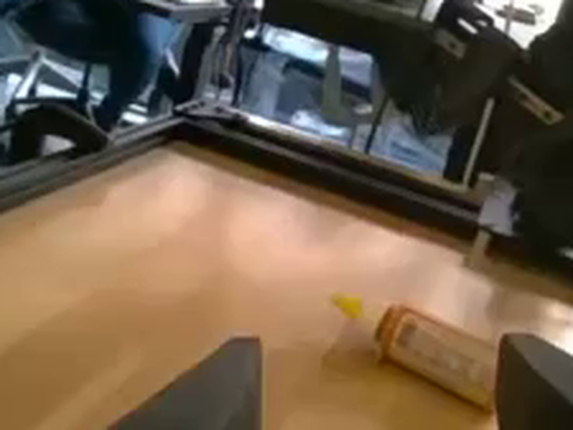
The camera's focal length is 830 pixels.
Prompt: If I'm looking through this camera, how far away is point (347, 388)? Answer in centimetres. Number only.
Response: 46.3

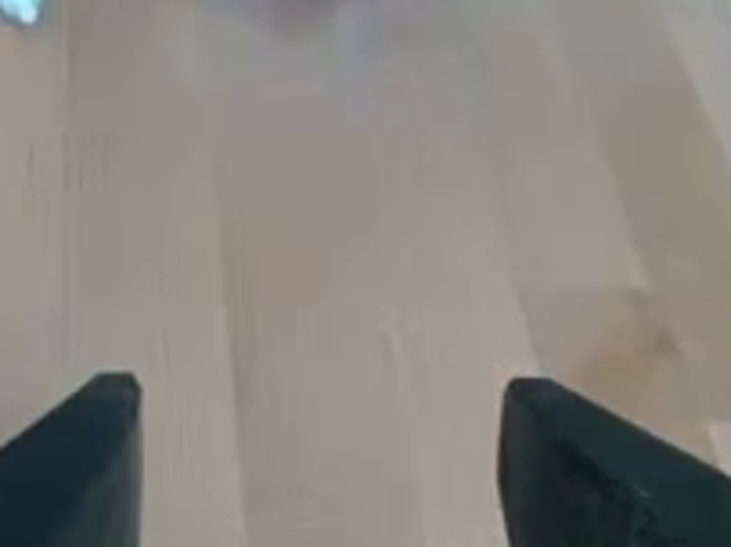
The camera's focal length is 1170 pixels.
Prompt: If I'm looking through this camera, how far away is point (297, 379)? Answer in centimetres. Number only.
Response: 33.0

